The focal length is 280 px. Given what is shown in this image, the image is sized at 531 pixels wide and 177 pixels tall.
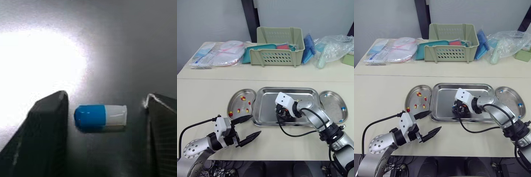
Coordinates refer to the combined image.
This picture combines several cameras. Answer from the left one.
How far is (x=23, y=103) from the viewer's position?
0.335ft

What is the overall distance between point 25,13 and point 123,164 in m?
0.072

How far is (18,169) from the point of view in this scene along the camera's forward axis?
0.206ft

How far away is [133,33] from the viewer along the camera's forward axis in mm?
115

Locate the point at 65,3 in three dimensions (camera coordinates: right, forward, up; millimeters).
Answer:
(-10, 117, 36)

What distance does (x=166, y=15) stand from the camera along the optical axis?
0.390 ft

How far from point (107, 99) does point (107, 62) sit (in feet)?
0.050

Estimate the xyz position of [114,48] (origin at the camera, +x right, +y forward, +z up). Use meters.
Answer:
(0.010, 0.112, 0.016)

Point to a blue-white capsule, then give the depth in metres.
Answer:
(101, 116), 0.098 metres

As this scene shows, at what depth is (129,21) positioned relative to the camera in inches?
4.59

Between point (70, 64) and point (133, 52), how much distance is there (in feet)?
0.087

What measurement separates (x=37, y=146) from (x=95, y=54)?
0.053 meters

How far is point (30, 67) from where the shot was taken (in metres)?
0.107

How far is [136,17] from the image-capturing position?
0.385 feet

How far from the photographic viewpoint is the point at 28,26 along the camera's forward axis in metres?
0.113
